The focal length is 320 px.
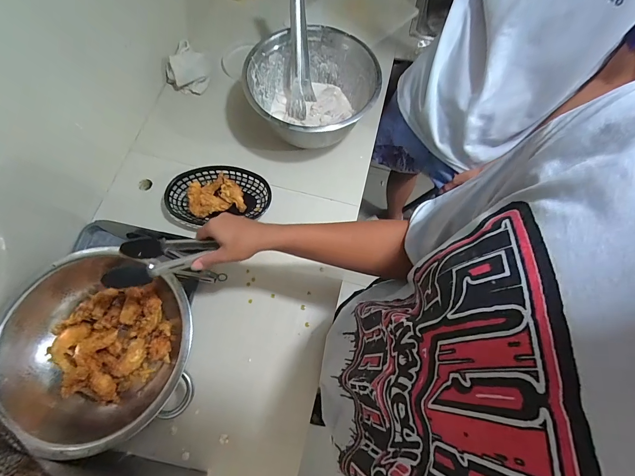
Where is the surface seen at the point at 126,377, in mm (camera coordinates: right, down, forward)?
(-361, 264, 589)

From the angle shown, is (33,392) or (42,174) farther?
(42,174)

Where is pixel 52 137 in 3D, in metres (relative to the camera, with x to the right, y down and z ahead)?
(-0.513, -0.195, 0.607)

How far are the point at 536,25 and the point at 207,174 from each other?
0.672 metres

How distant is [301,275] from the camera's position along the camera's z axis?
0.698m

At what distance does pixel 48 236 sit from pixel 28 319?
7.76 inches

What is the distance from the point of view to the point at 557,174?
0.724ft

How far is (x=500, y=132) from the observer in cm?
69.9

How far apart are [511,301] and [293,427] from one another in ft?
1.834

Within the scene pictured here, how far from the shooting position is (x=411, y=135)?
33.82 inches

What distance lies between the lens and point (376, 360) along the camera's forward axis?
0.348 meters

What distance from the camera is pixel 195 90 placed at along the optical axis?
802 mm

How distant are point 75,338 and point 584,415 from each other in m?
0.736

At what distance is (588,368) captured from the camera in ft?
0.493

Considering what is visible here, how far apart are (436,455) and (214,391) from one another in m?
0.503

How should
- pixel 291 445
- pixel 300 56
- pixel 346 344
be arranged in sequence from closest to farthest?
pixel 346 344, pixel 291 445, pixel 300 56

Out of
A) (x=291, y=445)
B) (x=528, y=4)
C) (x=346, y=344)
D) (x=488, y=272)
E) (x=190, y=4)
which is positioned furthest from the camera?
(x=190, y=4)

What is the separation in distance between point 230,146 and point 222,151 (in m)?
0.023

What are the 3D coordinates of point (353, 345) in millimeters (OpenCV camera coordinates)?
(50, 150, 444)

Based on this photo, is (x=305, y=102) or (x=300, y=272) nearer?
(x=300, y=272)

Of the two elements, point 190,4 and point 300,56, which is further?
point 190,4

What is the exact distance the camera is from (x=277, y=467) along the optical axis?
577 millimetres

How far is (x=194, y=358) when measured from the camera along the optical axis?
61.2cm
